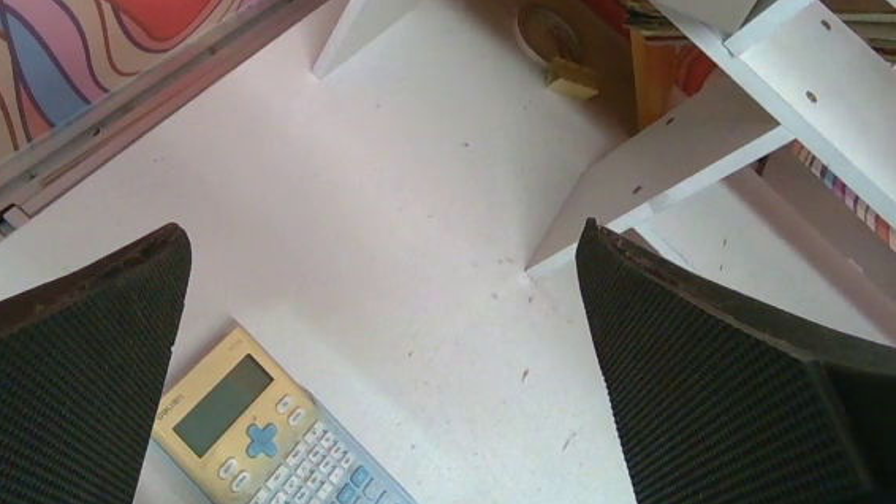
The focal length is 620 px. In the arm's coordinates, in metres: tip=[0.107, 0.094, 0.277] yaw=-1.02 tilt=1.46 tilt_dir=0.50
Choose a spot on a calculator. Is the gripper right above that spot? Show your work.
Calculator: at (250, 436)
Spot straight below the gripper: (189, 419)
Error right in the picture ≈ 0.036 m
Error up in the picture ≈ -0.007 m
Picture right, in the arm's axes = (cos(yaw), sin(yaw)) = (cos(-1.02), sin(-1.02)) = (0.523, -0.852)
Picture up, in the arm's axes = (-sin(yaw), cos(yaw)) = (0.852, 0.523)
Move = error right × picture right + error up × picture up = 0.036 × (0.523, -0.852) + (-0.007) × (0.852, 0.523) = (0.013, -0.034) m
New position = tip + move = (0.107, 0.094) + (0.013, -0.034) = (0.120, 0.060) m
Length of the move = √(0.013² + (-0.034)²) = 0.036 m
Lined up (within 0.02 m)? 0.036 ≥ 0.02, so no
